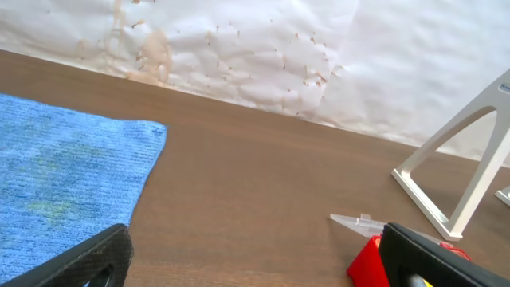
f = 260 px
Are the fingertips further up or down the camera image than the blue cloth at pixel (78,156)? down
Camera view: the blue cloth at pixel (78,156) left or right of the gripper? left
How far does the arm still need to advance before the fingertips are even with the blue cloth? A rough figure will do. approx. 20 centimeters
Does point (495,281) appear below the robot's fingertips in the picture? yes
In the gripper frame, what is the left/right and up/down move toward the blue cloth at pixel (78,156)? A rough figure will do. left 23 centimeters and down 8 centimeters
